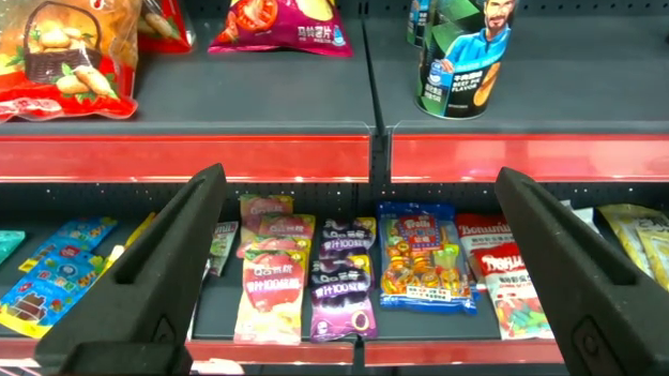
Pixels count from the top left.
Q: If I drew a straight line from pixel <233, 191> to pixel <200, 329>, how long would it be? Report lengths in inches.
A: roughly 11.1 inches
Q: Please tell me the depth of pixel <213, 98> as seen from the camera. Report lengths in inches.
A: 13.4 inches.
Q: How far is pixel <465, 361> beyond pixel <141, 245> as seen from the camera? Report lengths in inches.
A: Roughly 19.4 inches farther from the camera.
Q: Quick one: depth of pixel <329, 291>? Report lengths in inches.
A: I'd say 24.1 inches.
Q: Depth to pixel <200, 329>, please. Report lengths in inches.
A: Somewhere near 23.1 inches.
